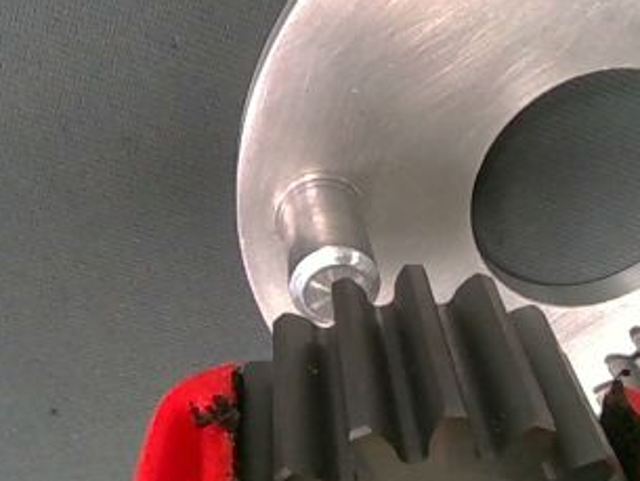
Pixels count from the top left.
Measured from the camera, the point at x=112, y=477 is 196 mm away.
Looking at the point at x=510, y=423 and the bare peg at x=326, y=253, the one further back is the bare peg at x=326, y=253.
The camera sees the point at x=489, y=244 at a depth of 167 mm.
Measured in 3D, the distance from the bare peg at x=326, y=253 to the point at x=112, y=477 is 102 mm.
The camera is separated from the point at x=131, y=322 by 173 mm.
